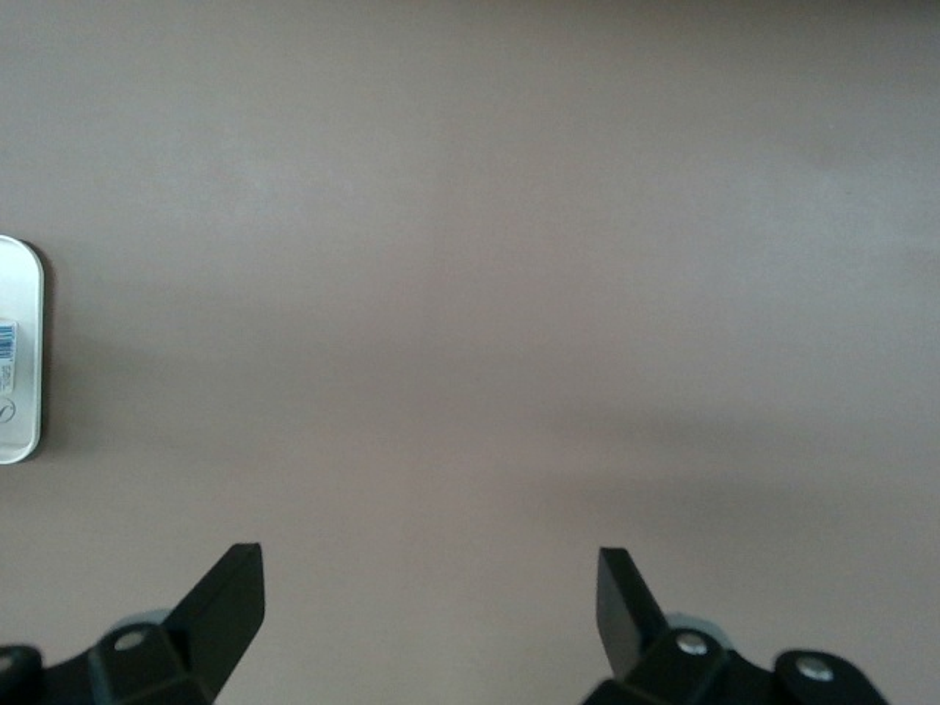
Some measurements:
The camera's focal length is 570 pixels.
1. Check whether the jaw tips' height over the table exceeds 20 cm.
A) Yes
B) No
A
